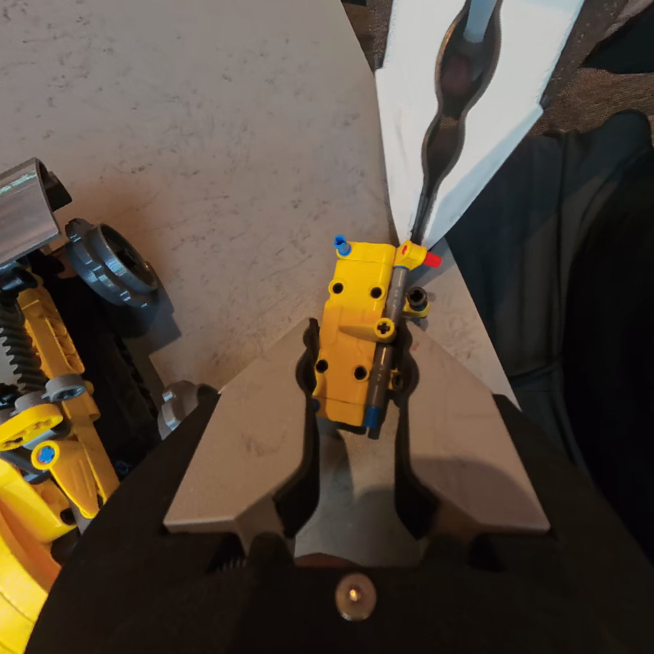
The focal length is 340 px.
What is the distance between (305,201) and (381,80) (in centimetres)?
6.4

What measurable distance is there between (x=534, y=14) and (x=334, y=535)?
0.643 feet

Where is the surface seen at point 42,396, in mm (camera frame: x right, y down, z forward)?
(-71, 18, 93)

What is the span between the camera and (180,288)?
0.173 metres

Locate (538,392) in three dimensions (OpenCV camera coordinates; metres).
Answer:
(0.154, 0.048, 0.232)

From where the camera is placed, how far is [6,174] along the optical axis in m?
0.125

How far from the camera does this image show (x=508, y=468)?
0.221 feet

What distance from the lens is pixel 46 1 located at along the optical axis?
0.801 feet

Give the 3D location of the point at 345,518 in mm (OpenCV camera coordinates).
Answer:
(8, 77, 131)

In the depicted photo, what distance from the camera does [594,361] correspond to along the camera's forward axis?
201mm

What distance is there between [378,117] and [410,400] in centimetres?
16.7

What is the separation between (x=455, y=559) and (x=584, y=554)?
22mm

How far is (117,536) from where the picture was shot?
6.2 cm

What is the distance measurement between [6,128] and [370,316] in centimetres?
22.8

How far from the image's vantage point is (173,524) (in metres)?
0.063

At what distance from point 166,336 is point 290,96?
0.479 ft

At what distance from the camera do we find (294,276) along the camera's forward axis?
0.552ft

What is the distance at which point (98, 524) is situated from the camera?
0.210ft
